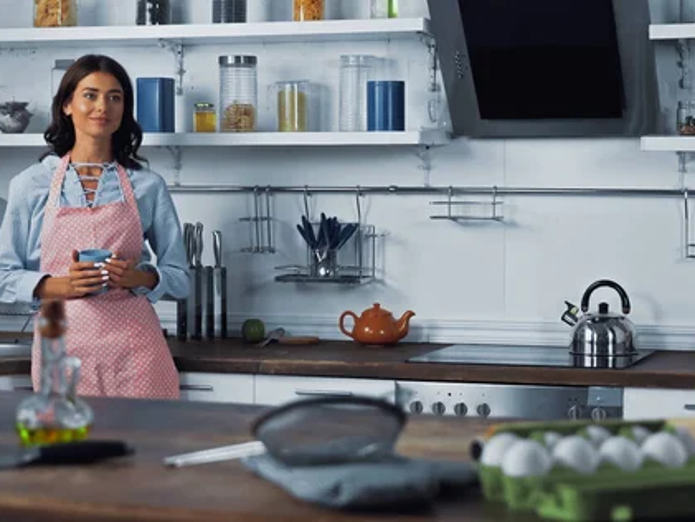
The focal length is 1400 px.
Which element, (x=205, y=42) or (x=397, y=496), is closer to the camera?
(x=397, y=496)

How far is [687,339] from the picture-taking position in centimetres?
447

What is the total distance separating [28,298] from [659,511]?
2.83 m

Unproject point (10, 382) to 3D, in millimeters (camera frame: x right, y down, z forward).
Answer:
(-1019, 367, 4253)

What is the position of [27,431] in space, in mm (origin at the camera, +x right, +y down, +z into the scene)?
(-460, 246, 2019)

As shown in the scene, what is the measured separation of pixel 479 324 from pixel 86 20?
180cm

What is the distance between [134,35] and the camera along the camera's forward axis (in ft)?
15.3

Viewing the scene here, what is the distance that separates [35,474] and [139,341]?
7.53 ft

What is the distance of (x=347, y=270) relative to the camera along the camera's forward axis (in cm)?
477

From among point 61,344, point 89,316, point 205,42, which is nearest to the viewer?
point 61,344

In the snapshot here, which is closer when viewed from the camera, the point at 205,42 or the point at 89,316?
the point at 89,316

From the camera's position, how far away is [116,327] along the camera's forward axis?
13.5 ft

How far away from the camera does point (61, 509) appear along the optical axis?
166 centimetres

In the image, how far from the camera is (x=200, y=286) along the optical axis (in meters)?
4.75

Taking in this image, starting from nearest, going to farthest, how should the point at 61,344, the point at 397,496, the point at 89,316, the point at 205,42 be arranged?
the point at 397,496 < the point at 61,344 < the point at 89,316 < the point at 205,42

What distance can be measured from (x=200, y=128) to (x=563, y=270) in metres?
1.30

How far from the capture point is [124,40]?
4869 millimetres

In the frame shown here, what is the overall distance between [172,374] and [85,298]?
1.12 feet

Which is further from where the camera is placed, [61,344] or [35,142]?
[35,142]

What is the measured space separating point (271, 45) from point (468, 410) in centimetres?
158

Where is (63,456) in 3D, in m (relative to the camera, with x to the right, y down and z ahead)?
(-0.39, 0.27, 1.92)

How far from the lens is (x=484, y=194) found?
184 inches

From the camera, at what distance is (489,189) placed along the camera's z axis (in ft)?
15.3
